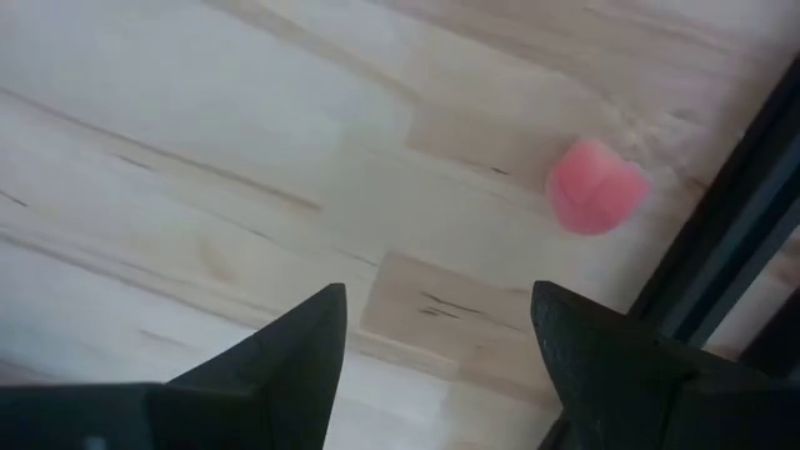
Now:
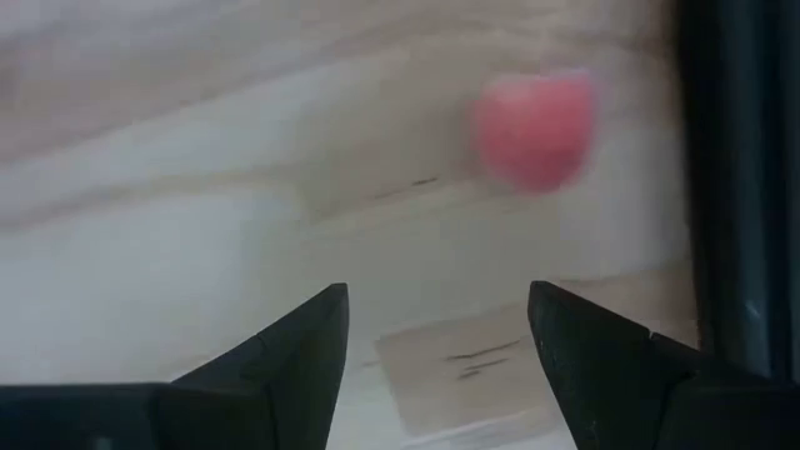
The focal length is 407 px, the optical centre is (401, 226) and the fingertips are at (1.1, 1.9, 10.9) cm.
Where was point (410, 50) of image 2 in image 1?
[546, 77]
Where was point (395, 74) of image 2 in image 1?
[526, 86]
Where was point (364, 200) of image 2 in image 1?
[449, 156]
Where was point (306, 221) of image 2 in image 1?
[404, 142]
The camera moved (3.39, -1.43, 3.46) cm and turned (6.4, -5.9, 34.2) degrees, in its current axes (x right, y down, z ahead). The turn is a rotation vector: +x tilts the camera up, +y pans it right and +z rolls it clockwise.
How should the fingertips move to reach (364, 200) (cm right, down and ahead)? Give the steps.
In image 1: (449, 156)
Lens distortion: small
With the camera's turn undone = (449, 156) rotated by (-6.4, 5.9, -34.2) degrees = (454, 172)
Parallax in x = 454 − 364 = 90 px
Pixels from centre = 454 − 401 = 53 px
Depth = (focal length × move right − pixels from centre × move ahead) / parallax = (407 × 3.39 − 53 × 3.46) / 90 = (1379.73 − 183.38) / 90 = 1196.35 / 90 = 13.3 cm
Right of the camera = (x − centre x) × depth / focal length = (364 − 401) × 13.3 / 407 = -1.2 cm
Down from the camera = (y − centre y) × depth / focal length = (200 − 226) × 13.3 / 407 = -0.8 cm
From the fingertips = (right, down, depth) − fingertips = (-1.2, -0.8, 13.3) − (1.1, 1.9, 10.9) = (-2.3, -2.7, 2.4) cm
If I closed now, would that point be between the fingertips? no
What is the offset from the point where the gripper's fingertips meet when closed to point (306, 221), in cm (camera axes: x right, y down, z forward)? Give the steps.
In image 1: (404, 142)
Lens distortion: small
With the camera's turn undone = (404, 142) rotated by (-6.4, 5.9, -34.2) degrees = (409, 186)
Parallax in x = 409 − 306 = 103 px
Pixels from centre = 409 − 401 = 8 px
Depth = (focal length × move right − pixels from centre × move ahead) / parallax = (407 × 3.39 − 8 × 3.46) / 103 = (1379.73 − 27.68) / 103 = 1352.05 / 103 = 13.1 cm
Right of the camera = (x − centre x) × depth / focal length = (306 − 401) × 13.1 / 407 = -3.1 cm
Down from the camera = (y − centre y) × depth / focal length = (221 − 226) × 13.1 / 407 = -0.2 cm
From the fingertips = (right, down, depth) − fingertips = (-3.1, -0.2, 13.1) − (1.1, 1.9, 10.9) = (-4.2, -2.1, 2.2) cm
If I closed now, would that point be between the fingertips? no
